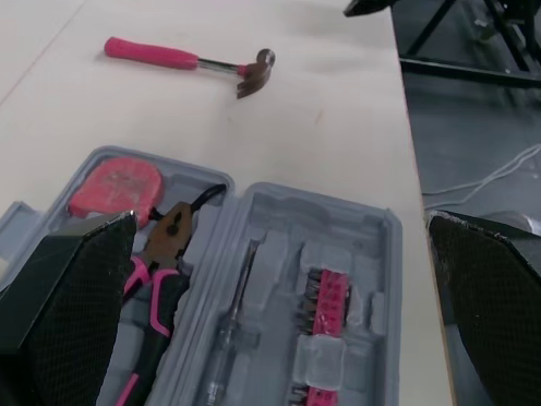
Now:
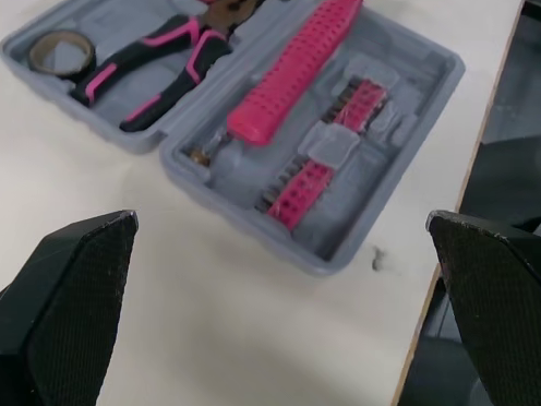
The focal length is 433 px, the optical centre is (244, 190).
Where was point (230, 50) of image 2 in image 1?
[187, 285]
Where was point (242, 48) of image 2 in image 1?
[200, 278]
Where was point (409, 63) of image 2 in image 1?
[351, 232]
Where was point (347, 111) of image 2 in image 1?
[322, 314]
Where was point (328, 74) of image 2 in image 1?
[287, 274]
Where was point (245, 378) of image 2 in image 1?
out of view
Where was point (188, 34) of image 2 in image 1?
[139, 282]
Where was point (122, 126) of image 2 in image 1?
out of view
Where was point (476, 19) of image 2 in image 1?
[382, 154]
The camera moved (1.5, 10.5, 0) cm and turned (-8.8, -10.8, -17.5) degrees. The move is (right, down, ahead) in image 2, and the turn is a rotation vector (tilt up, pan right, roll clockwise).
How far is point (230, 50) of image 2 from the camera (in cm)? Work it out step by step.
Same point in image 1: (187, 285)
Lens distortion: small
With the camera's turn undone = (187, 285) rotated by (8.8, 10.8, 17.5) degrees = (253, 209)
Parallax in y = 209 - 50 = 159 px
Pixels from centre = 209 - 190 = 19 px
Depth = (focal length × move down - pixels from centre × move ahead) / parallax = (433 × 10.5 - 19 × 0) / 159 = (4546.5 - 0) / 159 = 4546.5 / 159 = 28.6 cm
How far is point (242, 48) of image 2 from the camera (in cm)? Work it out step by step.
Same point in image 1: (200, 278)
Lens distortion: small
With the camera's turn undone = (200, 278) rotated by (8.8, 10.8, 17.5) degrees = (267, 206)
Parallax in y = 206 - 48 = 158 px
Pixels from centre = 206 - 190 = 16 px
Depth = (focal length × move down - pixels from centre × move ahead) / parallax = (433 × 10.5 - 16 × 0) / 158 = (4546.5 - 0) / 158 = 4546.5 / 158 = 28.8 cm
